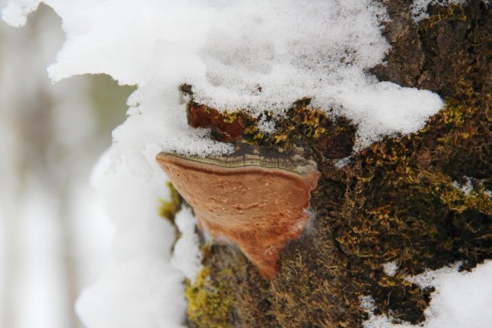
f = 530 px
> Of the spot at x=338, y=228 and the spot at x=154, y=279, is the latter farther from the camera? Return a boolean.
true
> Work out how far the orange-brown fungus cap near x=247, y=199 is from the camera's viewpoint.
Around 27.4 centimetres.
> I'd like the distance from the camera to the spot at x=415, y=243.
That's 29.1 centimetres.
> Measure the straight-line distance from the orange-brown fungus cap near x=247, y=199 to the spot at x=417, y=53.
I'd say 11.7 centimetres.
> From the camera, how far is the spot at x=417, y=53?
The depth is 27.3 centimetres.
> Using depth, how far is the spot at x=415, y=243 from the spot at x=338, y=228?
They're about 4.3 centimetres apart.
